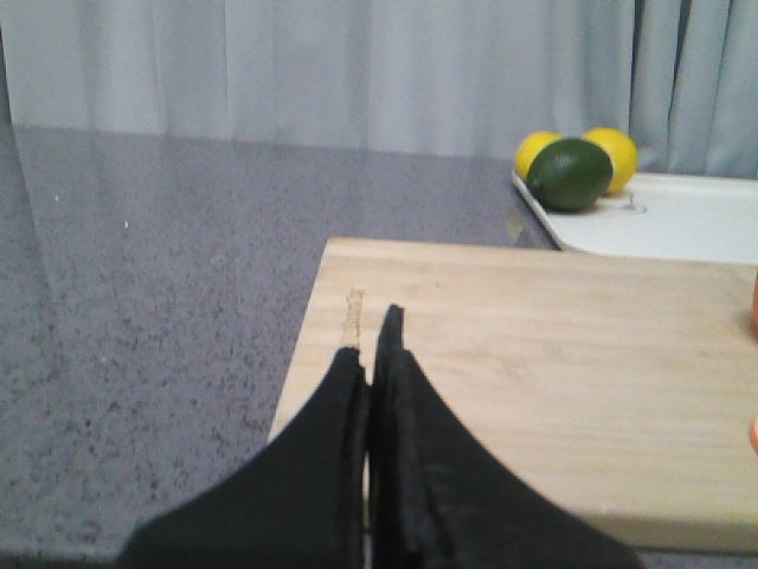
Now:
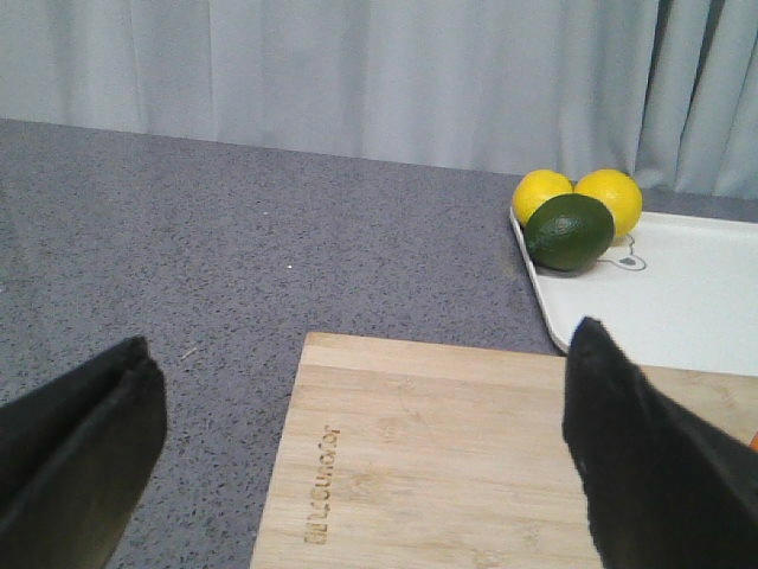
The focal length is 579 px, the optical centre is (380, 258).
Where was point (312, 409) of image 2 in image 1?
[338, 280]
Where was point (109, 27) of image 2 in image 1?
[133, 35]
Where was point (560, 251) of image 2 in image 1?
[563, 187]
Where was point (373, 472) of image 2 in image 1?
hidden
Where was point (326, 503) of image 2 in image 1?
[357, 330]
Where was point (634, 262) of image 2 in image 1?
[634, 208]
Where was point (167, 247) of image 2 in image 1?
[191, 199]
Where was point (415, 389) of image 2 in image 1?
[434, 269]
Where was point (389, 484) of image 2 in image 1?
[415, 321]
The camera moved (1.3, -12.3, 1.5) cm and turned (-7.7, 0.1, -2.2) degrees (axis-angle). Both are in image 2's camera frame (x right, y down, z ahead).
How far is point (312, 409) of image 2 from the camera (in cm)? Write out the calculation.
Match in image 1: (338, 280)
Lens distortion: small
Corrected for the turn = (338, 280) rotated by (7.7, -0.1, 2.2) degrees = (337, 200)
Parallax in y = 200 - 409 = -209 px
Pixels from centre = 200 - 258 = -58 px
Depth = (focal length * move down - pixels from centre * move ahead) / parallax = (579 * (-12.3) - (-58) * 1.5) / (-209) = (-7121.7 - (-87)) / (-209) = -7034.7 / (-209) = 33.7 cm
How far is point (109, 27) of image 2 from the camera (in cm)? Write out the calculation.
Match in image 1: (133, 35)
Lens distortion: small
Corrected for the turn = (133, 35) rotated by (7.7, -0.1, 2.2) degrees = (126, -70)
Parallax in y = -70 - 27 = -97 px
Pixels from centre = -70 - 258 = -328 px
Depth = (focal length * move down - pixels from centre * move ahead) / parallax = (579 * (-12.3) - (-328) * 1.5) / (-97) = (-7121.7 - (-492)) / (-97) = -6629.7 / (-97) = 68.3 cm
